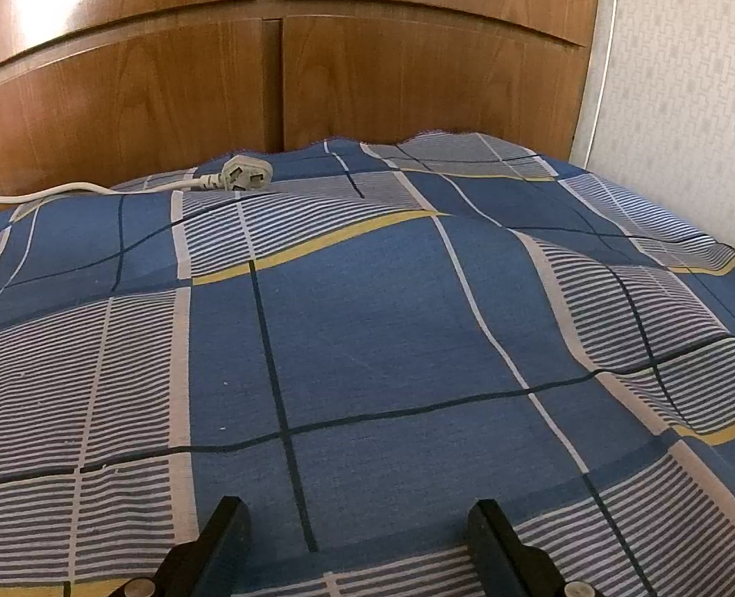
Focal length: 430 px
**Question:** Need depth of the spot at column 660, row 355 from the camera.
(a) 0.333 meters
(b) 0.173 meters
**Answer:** b

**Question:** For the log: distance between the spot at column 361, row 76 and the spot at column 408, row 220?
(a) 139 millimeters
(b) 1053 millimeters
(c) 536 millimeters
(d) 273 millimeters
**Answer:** d

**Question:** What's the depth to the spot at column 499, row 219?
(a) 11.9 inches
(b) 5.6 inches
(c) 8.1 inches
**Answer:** a

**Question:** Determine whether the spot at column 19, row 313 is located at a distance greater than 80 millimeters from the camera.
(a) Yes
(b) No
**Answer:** a

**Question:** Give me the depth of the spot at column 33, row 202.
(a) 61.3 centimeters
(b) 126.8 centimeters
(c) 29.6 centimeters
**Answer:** c

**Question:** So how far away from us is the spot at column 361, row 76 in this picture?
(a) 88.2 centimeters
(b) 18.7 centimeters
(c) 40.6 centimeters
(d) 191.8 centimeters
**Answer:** c

